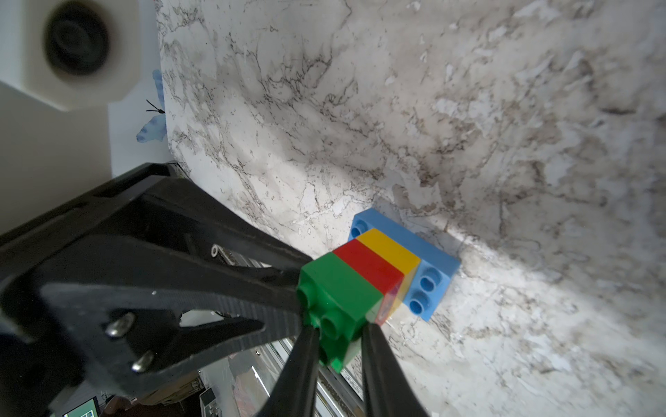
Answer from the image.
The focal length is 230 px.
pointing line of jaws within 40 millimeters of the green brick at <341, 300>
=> Yes.
